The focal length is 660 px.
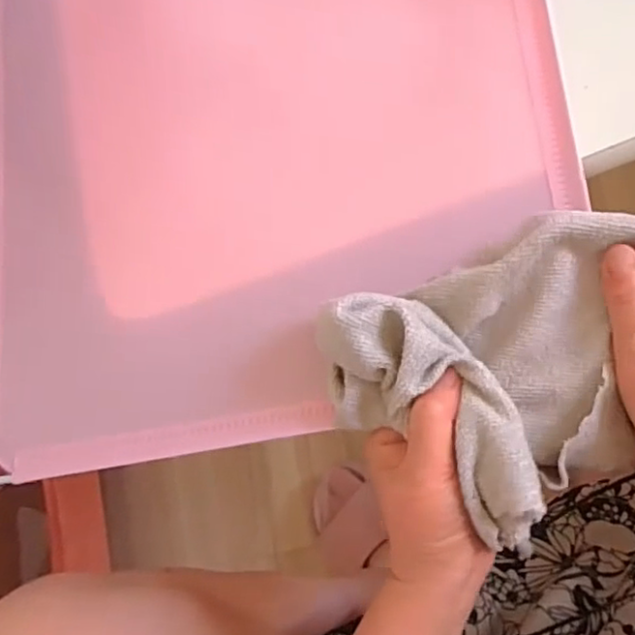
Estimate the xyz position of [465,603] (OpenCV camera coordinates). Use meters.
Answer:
(0.072, 0.138, 0.299)

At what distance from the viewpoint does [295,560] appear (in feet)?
2.597

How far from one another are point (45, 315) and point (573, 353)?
0.958 ft

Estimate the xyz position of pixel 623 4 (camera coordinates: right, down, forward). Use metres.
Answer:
(0.166, -0.168, 0.334)

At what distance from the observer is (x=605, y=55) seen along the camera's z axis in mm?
329

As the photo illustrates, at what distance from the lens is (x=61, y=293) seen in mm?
413

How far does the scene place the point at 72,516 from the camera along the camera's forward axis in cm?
76.7

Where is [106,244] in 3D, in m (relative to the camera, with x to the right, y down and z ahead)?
(-0.107, -0.038, 0.406)

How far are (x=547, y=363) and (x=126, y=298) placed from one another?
0.760 feet

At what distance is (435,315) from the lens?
305mm

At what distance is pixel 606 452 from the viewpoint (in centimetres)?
29.1

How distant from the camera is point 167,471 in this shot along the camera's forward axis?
86.2 centimetres

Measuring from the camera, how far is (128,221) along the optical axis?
0.405 meters

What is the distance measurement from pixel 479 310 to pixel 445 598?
13.6 cm

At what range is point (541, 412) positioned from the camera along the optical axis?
0.964 feet
